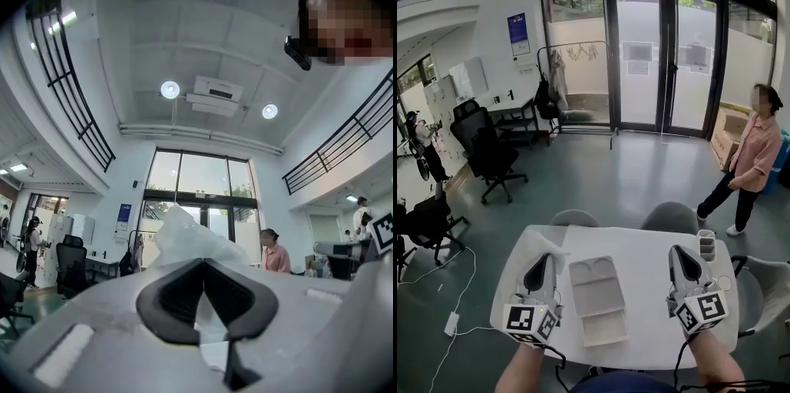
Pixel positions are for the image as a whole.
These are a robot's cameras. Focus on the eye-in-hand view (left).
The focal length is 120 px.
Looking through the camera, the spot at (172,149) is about 3.78 m away.
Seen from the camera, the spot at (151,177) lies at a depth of 3.25 m.
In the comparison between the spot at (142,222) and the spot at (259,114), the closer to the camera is the spot at (142,222).
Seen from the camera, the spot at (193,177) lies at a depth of 3.43 m.
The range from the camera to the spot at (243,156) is 3.92 m.
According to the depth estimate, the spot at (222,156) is 3.95 m from the camera.
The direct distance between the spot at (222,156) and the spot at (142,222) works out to 3.30 m.
